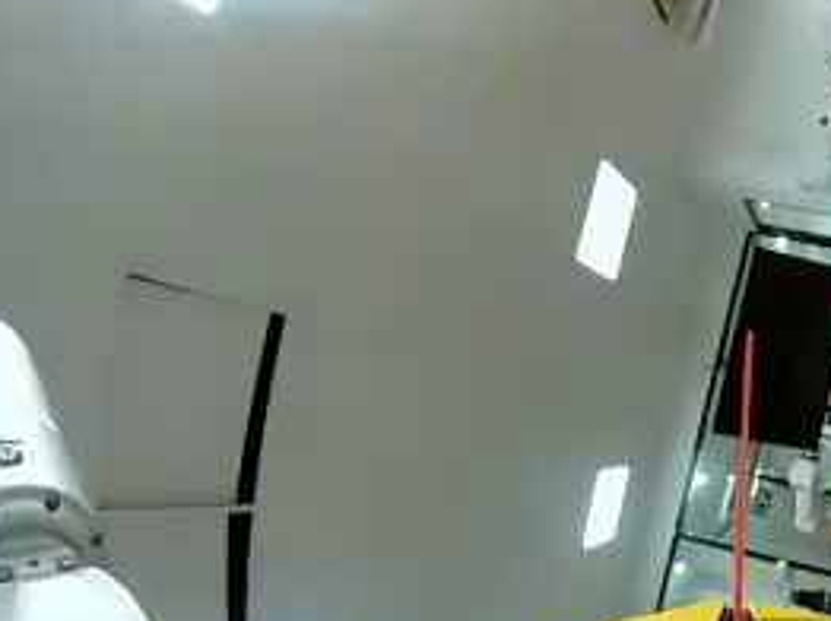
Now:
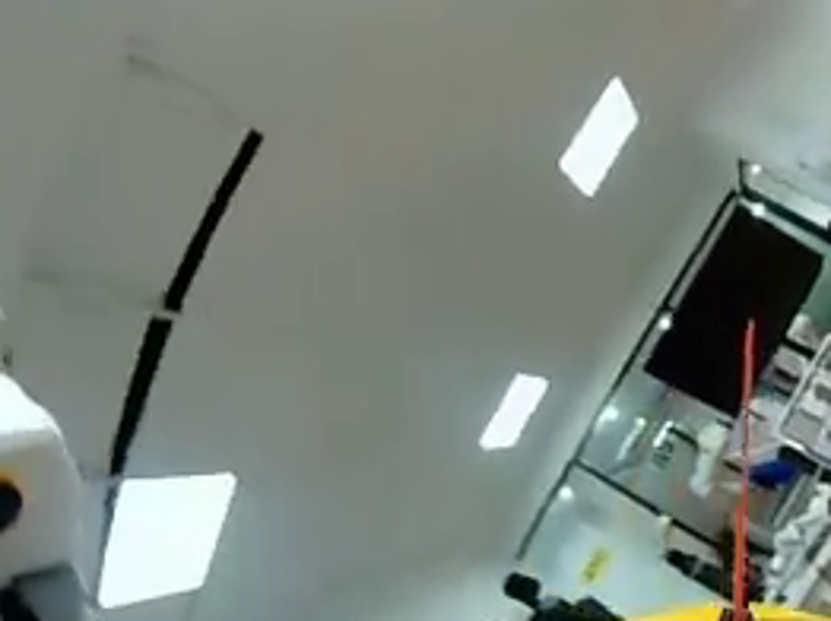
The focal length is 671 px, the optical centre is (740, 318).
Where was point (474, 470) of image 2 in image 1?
[579, 571]
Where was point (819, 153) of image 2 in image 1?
[819, 170]
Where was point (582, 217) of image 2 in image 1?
[611, 301]
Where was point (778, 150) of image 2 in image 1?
[780, 179]
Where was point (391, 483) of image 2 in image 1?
[505, 605]
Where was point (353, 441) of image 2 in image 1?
[457, 576]
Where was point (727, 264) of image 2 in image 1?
[763, 305]
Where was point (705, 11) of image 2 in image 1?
[667, 69]
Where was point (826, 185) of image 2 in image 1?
out of view
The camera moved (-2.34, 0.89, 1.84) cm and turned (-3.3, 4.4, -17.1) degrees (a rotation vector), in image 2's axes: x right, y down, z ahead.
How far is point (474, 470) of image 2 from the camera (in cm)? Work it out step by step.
Match in image 1: (579, 571)
Lens distortion: too large to triangulate
Estimated depth ≈ 429.0 cm
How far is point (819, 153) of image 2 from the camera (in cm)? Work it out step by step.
Match in image 1: (819, 170)
Lens distortion: small
With the camera's turn undone = (819, 170) rotated by (3.3, -4.4, 17.1) degrees = (814, 153)
Parallax in x = 814 - 819 = -5 px, too small to triangulate
Estimated depth ≈ 460.7 cm
